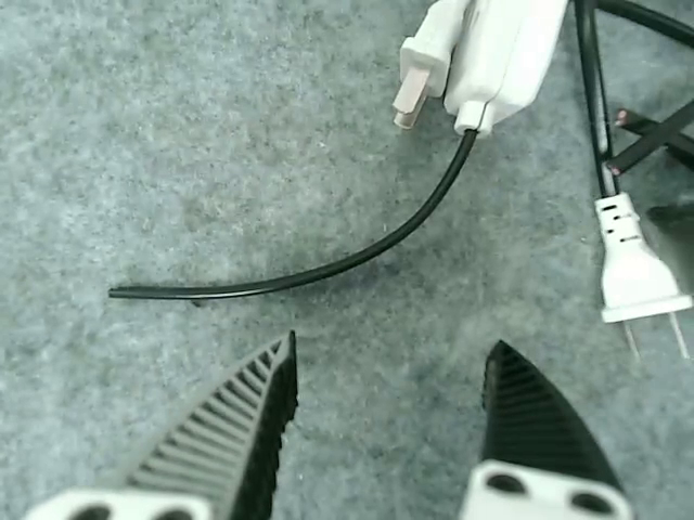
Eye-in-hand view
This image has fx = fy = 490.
Operator: How far off is the surface at <267, 445> from whoever took this picture?
Robot: The surface at <267, 445> sits about 0.090m away.
Operator: Compute the depth of the surface at <570, 156> in camera coordinates.
Robot: That's 0.140m.
Operator: I need to know if the surface at <453, 138> is closer than 0.08m to the camera.
Robot: No
Operator: Based on this photo, what's the distance between the surface at <267, 445> and the surface at <132, 129>?
Robot: Approximately 0.088m.
